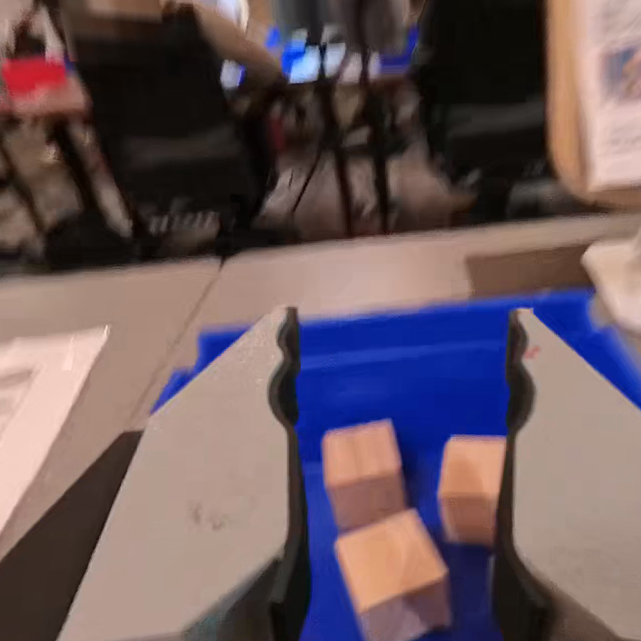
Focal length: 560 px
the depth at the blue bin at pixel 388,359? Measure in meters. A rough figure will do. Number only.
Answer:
0.30
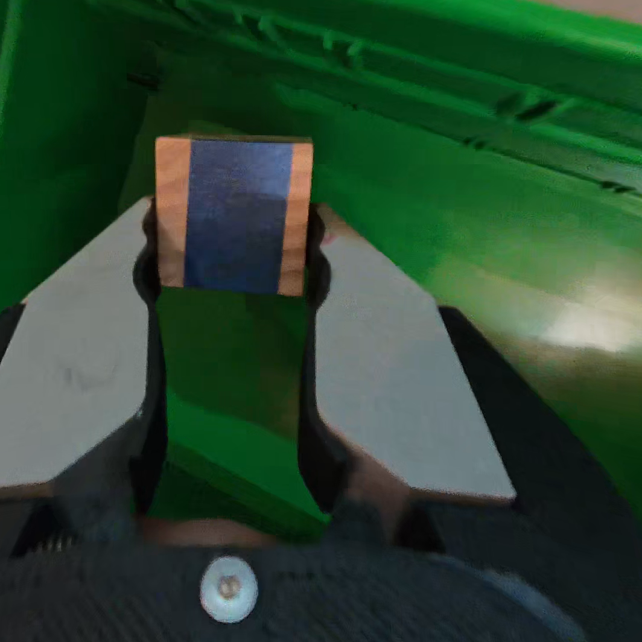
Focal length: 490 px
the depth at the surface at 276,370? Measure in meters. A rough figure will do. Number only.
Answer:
0.22
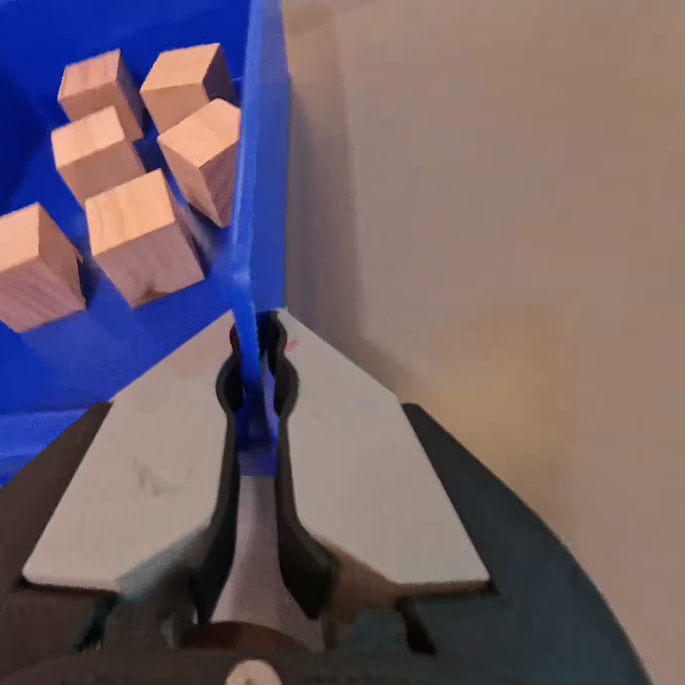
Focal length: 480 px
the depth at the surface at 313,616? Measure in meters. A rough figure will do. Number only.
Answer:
0.08
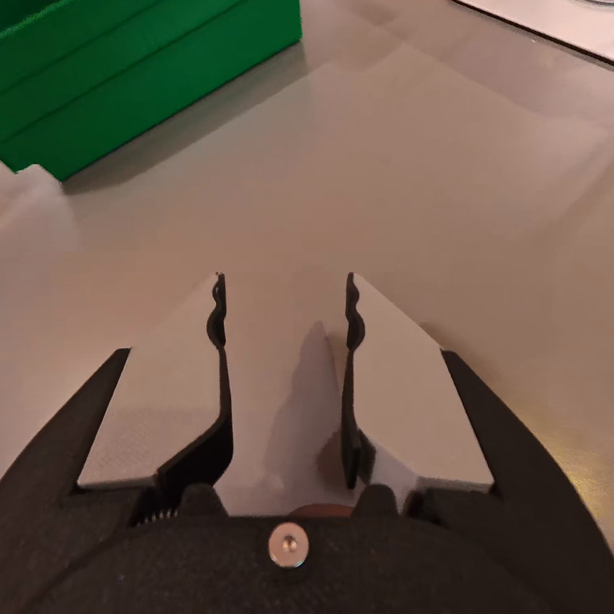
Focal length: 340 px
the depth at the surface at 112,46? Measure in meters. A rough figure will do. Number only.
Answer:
0.24
